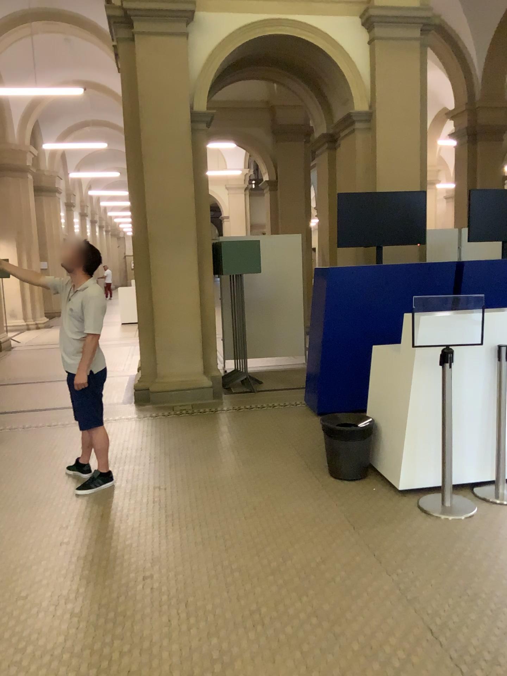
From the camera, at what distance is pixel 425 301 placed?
3.44 meters

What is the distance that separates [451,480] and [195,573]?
1862 millimetres

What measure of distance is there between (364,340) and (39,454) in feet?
9.06

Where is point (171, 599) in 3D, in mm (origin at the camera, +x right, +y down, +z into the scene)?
(-380, 1209, 2566)

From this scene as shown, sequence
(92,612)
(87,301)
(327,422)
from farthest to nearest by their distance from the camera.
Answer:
(327,422) > (87,301) > (92,612)

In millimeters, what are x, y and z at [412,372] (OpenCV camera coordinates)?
(980, 226, 3482)

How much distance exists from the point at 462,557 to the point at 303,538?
0.82 metres

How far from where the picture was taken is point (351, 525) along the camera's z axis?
10.5 feet

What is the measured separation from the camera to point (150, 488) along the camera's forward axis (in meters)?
3.86

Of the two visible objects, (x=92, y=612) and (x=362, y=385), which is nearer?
(x=92, y=612)

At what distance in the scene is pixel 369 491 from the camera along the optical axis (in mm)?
3688

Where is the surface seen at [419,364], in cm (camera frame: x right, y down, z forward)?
(103, 18, 349)

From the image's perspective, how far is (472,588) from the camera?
257 cm

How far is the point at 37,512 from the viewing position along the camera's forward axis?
355cm

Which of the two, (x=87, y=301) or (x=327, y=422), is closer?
(x=87, y=301)

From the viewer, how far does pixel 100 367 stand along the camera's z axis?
3879mm

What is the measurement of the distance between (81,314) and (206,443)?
1.65 metres

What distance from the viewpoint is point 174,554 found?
2957 mm

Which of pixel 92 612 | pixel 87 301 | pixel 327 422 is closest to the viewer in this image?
pixel 92 612

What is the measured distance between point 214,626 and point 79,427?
1917 mm

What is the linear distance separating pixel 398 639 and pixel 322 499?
53.3 inches

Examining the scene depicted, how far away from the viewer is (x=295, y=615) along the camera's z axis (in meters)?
2.41
